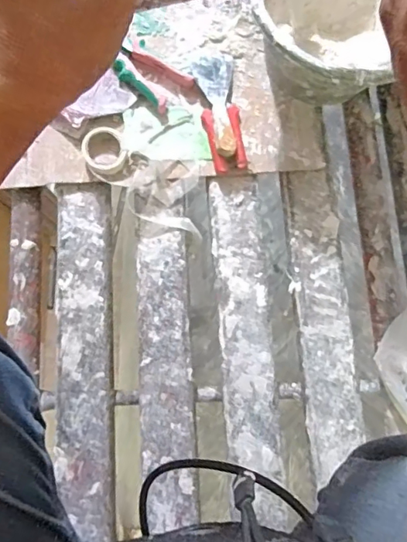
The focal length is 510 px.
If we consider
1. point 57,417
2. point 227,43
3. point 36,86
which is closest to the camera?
point 36,86

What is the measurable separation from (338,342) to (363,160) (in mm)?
252

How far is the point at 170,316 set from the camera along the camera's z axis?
2.170 feet

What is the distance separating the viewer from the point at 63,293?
671 millimetres

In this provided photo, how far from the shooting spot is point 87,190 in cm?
69.3

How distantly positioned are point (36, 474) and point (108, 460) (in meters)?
0.301

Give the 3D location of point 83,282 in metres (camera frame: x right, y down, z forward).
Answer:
(-0.159, 0.014, 0.674)

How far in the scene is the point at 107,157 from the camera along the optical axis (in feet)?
2.260

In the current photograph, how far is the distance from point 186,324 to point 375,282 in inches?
10.09

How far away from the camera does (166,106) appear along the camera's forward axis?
2.293 ft

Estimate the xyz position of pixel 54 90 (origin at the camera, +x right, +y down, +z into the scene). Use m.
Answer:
(-0.070, -0.085, 0.234)

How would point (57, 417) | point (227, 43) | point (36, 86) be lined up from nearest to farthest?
1. point (36, 86)
2. point (57, 417)
3. point (227, 43)

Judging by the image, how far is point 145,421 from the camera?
25.15 inches

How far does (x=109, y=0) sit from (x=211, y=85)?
49.8cm

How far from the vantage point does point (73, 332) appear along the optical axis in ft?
2.160

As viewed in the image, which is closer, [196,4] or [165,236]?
[165,236]

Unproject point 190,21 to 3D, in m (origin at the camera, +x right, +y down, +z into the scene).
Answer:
(-0.019, -0.376, 0.737)

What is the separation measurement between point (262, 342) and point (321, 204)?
0.203 meters

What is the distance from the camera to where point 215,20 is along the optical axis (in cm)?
73.3

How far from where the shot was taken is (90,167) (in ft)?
2.251

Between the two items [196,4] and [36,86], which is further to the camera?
[196,4]

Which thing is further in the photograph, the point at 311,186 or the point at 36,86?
the point at 311,186

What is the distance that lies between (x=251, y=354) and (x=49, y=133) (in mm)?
405
